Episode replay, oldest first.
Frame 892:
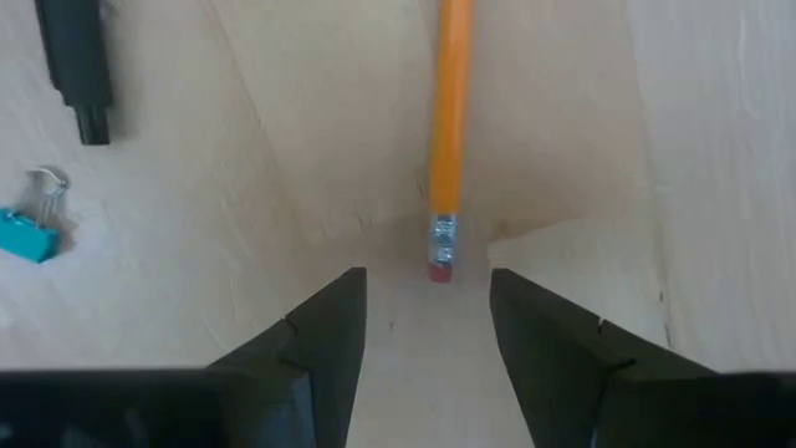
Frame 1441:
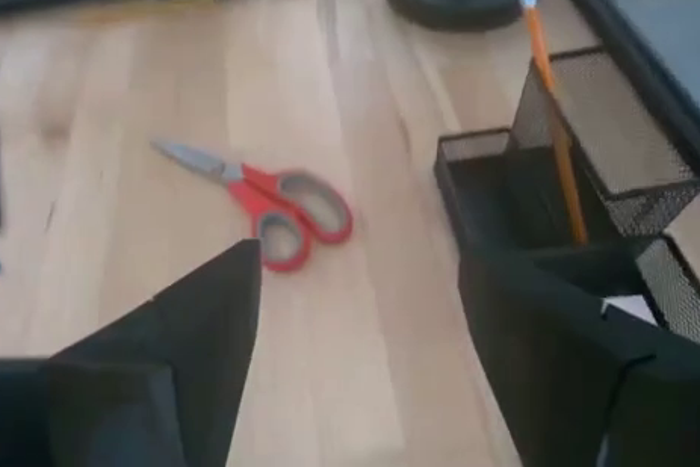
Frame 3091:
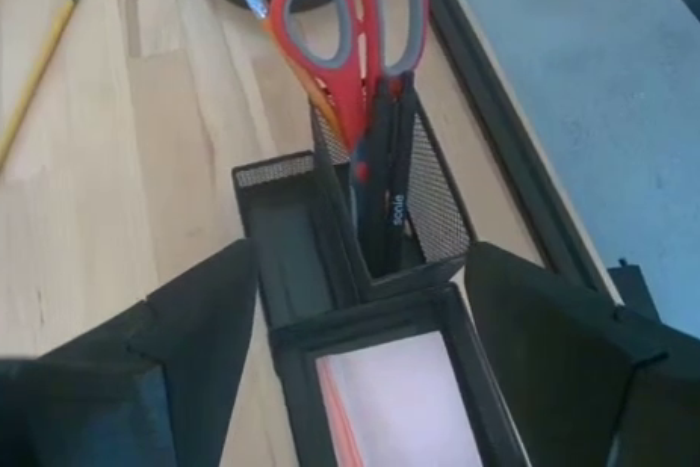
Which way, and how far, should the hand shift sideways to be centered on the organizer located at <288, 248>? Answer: 3.0 centimetres to the left
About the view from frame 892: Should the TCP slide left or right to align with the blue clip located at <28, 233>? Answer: left
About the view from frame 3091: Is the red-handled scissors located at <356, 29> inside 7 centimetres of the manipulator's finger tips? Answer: no
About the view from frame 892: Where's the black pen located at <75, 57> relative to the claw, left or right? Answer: left
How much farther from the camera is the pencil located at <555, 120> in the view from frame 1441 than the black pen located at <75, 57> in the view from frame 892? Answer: 19.6 centimetres
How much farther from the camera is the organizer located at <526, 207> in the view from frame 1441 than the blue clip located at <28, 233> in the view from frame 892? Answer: 22.9 centimetres
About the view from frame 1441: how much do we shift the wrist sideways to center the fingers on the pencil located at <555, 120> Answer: 12.8 centimetres to the right
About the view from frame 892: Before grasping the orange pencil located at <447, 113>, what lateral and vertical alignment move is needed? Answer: 0.1 centimetres to the right, then 4.6 centimetres up
